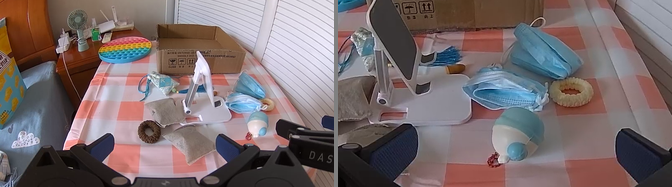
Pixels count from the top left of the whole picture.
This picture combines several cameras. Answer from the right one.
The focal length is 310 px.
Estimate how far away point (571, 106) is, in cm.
33.2
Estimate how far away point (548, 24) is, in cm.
46.0
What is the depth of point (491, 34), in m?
0.439
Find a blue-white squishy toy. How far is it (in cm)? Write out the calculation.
Location: (518, 134)
Edge pixels: (491, 135), (543, 135)
Size in the image = 543 - 491 = 52 px
Actual size: about 4.6 cm
Depth = focal length * actual size / size in the image = 310 * 4.6 / 52 = 27.4 cm
